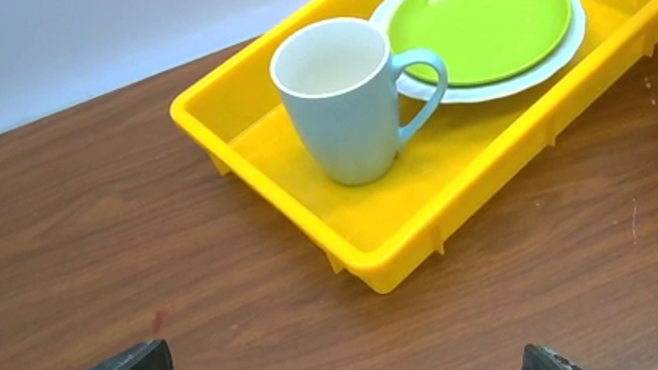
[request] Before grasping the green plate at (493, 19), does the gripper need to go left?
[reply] No.
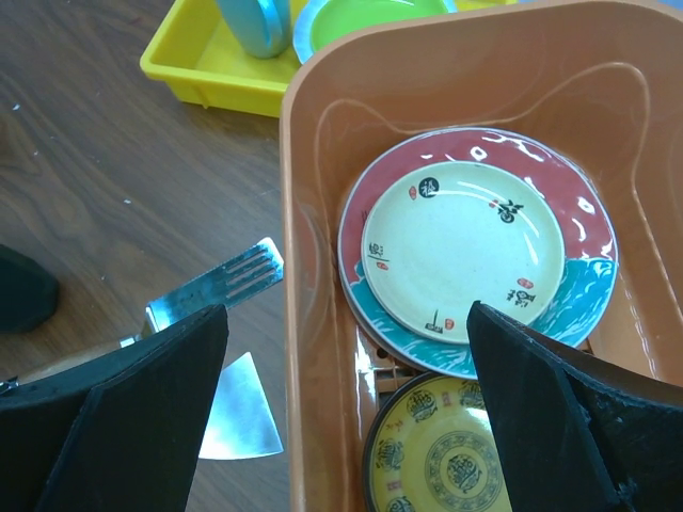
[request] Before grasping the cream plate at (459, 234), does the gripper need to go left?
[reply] No.
